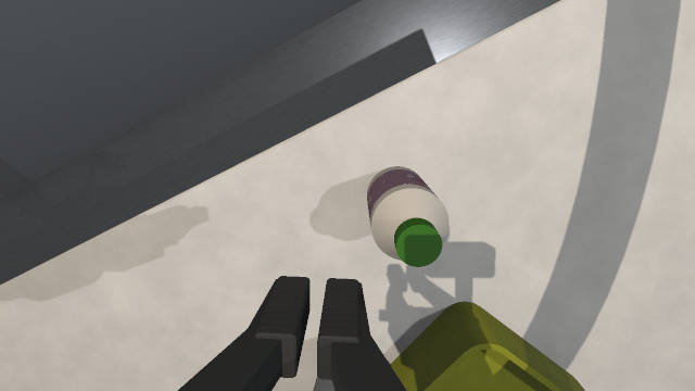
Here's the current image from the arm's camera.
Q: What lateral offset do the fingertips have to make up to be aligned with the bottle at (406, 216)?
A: 0.048 metres to the right
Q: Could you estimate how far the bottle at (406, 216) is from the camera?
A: 0.236 metres
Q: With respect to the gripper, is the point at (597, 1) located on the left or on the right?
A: right
